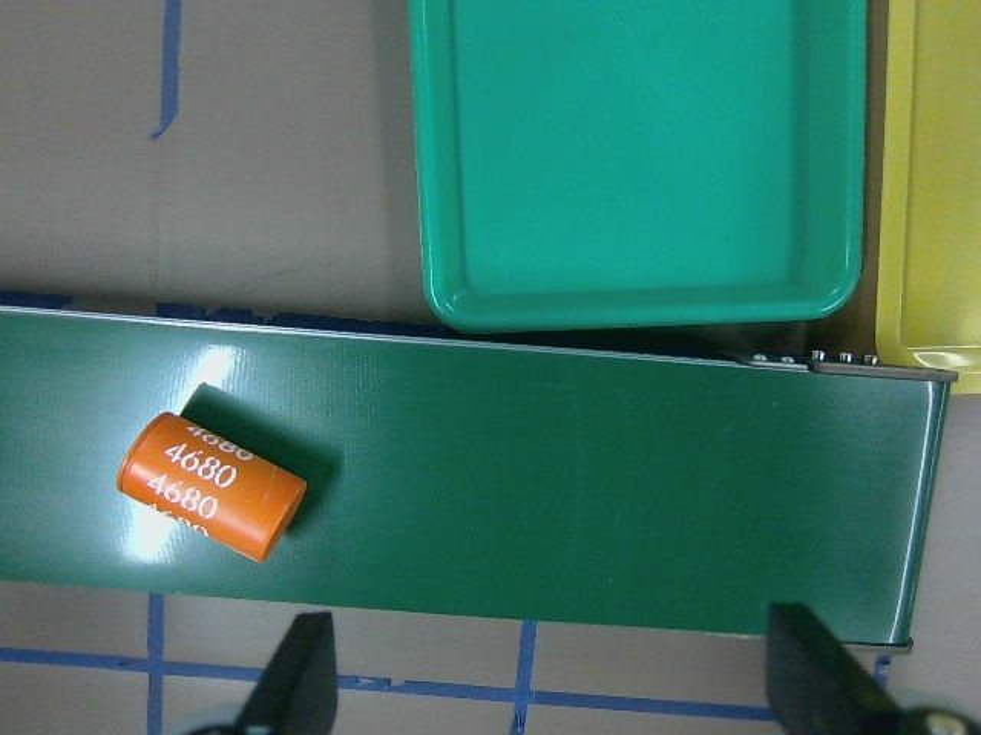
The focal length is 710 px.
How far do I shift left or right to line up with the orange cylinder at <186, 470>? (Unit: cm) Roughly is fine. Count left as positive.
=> +17
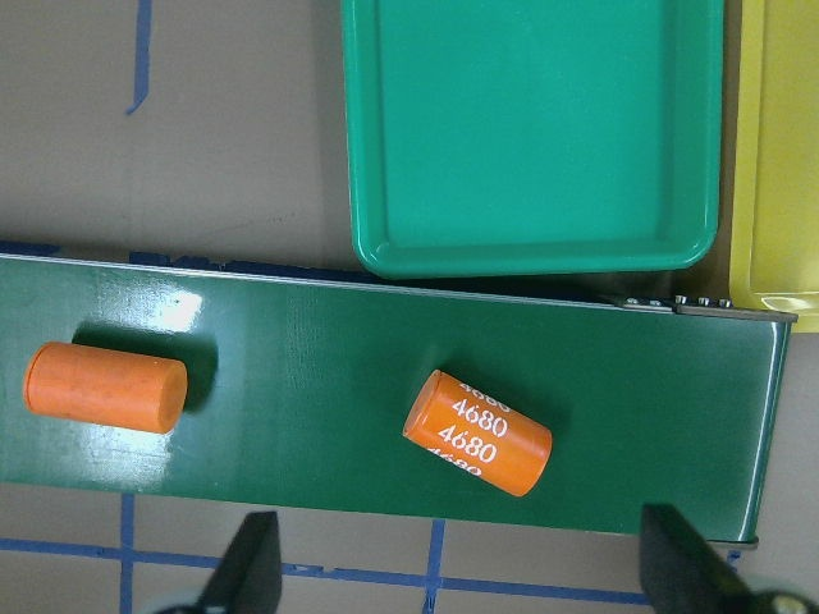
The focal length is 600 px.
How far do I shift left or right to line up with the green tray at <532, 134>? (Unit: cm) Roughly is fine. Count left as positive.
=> -7
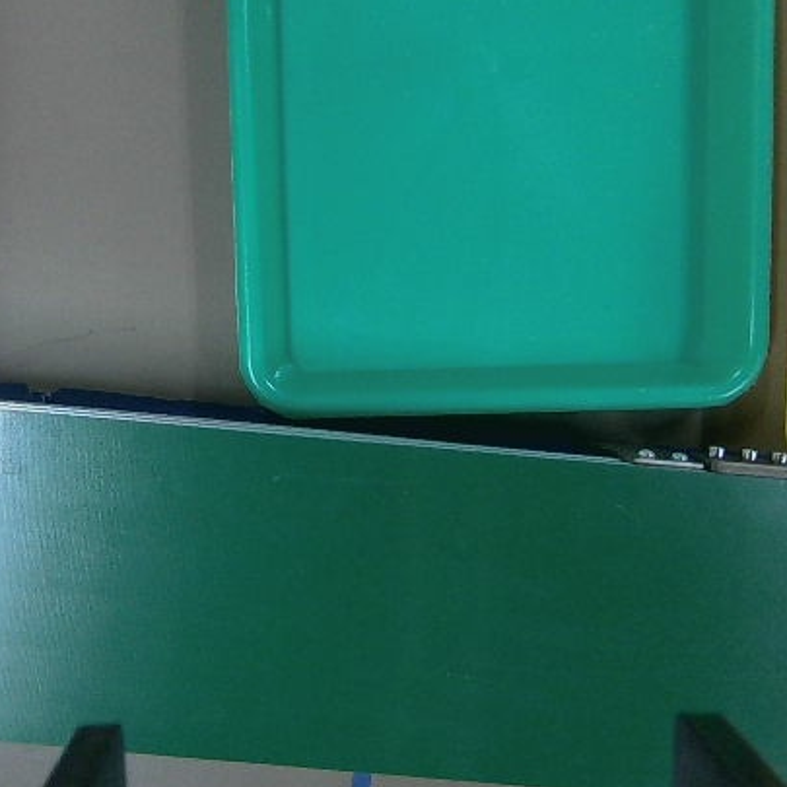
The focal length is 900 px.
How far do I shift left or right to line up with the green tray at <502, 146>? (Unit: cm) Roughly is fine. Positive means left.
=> -7
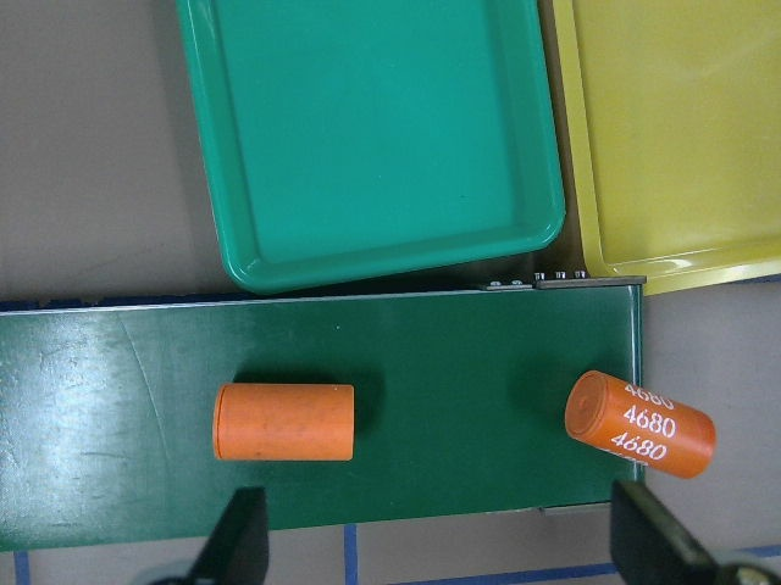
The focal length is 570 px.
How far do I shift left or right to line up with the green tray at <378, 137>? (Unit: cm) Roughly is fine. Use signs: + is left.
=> +2
